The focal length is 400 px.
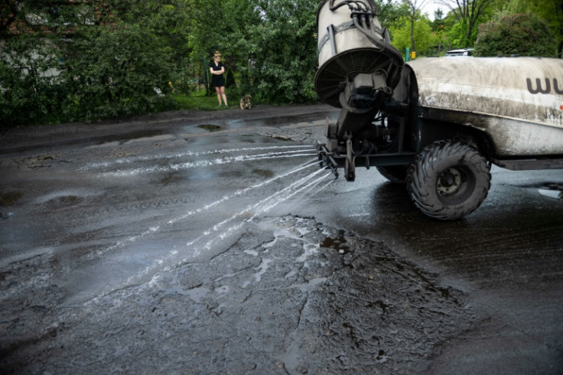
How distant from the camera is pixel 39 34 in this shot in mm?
12305

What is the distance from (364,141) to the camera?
539 cm

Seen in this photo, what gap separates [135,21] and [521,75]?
12.4 meters

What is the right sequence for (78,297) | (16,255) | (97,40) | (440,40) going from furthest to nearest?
1. (440,40)
2. (97,40)
3. (16,255)
4. (78,297)

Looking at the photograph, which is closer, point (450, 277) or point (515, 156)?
point (450, 277)

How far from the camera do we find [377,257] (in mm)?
4332

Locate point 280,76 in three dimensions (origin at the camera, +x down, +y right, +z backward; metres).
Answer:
(-4.02, -0.04, -14.61)

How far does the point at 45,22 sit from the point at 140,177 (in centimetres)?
836

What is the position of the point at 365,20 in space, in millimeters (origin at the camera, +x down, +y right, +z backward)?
(-2003, 1004, -4816)

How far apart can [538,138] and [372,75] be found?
7.26ft

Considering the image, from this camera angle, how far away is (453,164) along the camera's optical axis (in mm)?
4855

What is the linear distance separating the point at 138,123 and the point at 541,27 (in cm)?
1266

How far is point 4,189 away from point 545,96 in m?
8.45

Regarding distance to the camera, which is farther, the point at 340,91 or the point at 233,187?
the point at 233,187

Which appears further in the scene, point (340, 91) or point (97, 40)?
point (97, 40)

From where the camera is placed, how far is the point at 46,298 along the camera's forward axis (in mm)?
3859

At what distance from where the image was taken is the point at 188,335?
129 inches

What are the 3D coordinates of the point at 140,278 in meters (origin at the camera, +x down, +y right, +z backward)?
(0.93, -1.44, -4.11)

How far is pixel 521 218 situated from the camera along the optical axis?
16.9 ft

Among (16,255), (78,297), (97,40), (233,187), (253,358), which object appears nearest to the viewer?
(253,358)

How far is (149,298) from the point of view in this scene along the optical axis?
12.4 ft

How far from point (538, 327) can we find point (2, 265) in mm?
5331

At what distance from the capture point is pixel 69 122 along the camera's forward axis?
41.2ft
